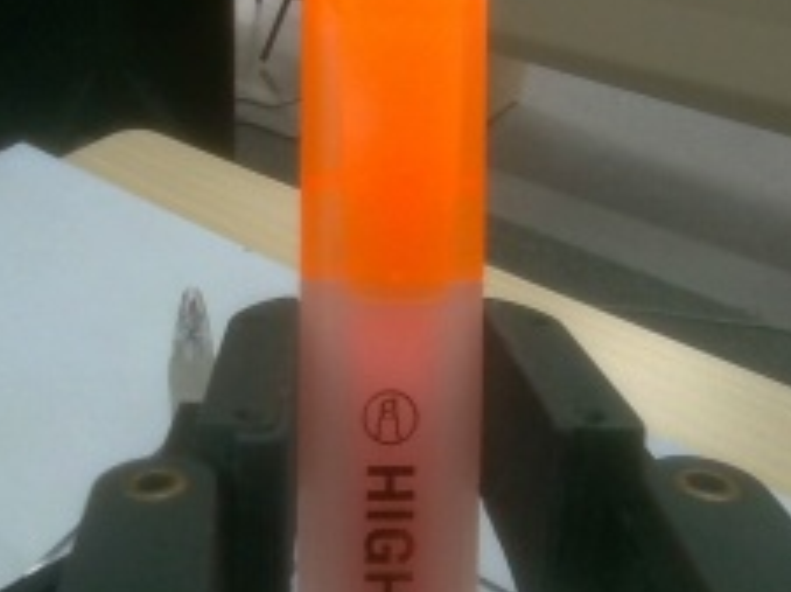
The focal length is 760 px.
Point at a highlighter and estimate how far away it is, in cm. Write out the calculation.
Pixel: (390, 19)
Edge pixels: (303, 346), (481, 347)
Size in pixels = √((481 - 303)² + (347 - 346)²) = 178 px
Physical size ≈ 1.9 cm
Depth = focal length · physical size / size in pixels = 760 · 1.9 / 178 = 8.1 cm
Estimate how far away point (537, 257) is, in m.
1.650
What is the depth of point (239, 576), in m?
0.070
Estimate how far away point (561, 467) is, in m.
0.069
